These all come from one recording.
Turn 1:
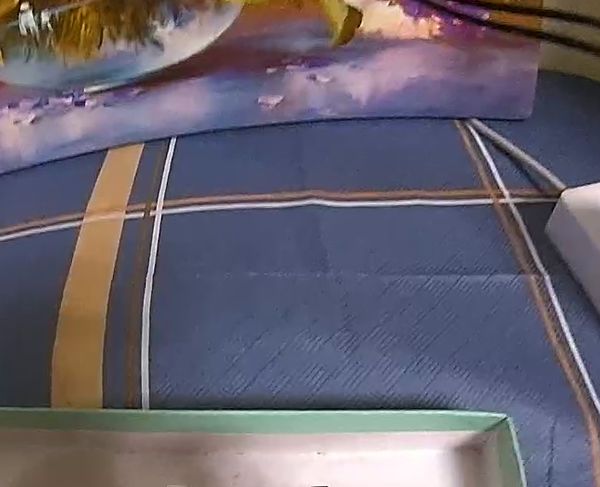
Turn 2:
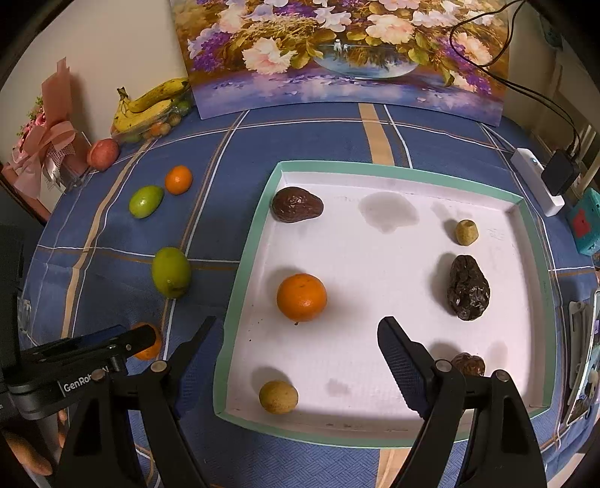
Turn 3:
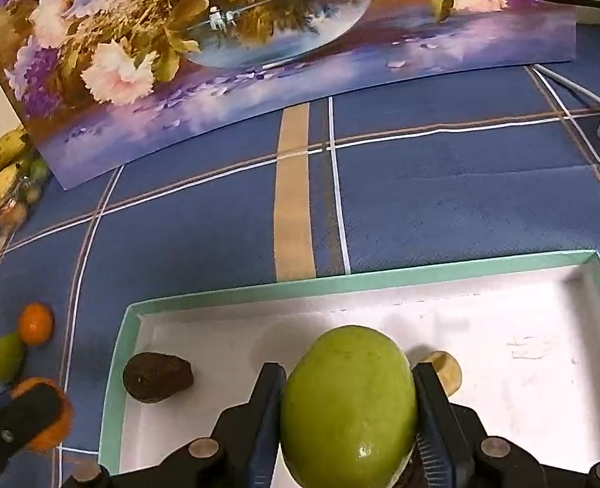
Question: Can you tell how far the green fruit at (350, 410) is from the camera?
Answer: About 3.5 in.

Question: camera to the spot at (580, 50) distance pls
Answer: About 11.9 in.

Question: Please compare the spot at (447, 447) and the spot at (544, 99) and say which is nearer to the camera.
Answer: The spot at (447, 447).

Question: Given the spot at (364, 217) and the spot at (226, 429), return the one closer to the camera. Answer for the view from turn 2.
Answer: The spot at (226, 429).

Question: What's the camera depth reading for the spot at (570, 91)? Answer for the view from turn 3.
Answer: About 10.8 in.

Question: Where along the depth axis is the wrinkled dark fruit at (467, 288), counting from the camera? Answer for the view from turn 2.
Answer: About 5.4 in.

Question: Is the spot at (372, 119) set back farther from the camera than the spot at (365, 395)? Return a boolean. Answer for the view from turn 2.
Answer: True

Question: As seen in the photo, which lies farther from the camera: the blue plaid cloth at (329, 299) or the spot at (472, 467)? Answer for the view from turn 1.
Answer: The blue plaid cloth at (329, 299).

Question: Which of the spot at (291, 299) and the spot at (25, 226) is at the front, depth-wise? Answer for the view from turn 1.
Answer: The spot at (291, 299).

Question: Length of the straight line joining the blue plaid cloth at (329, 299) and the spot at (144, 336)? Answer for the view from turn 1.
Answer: About 3.4 in.

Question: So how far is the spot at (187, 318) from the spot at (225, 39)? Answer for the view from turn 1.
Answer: About 7.0 in.

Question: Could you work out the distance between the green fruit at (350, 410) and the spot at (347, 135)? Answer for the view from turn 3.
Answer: About 10.1 in.

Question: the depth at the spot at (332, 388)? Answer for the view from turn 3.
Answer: About 3.7 in.

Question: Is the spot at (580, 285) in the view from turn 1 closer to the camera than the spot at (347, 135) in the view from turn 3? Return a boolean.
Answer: True

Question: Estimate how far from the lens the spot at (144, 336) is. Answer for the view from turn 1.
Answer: About 8.6 in.

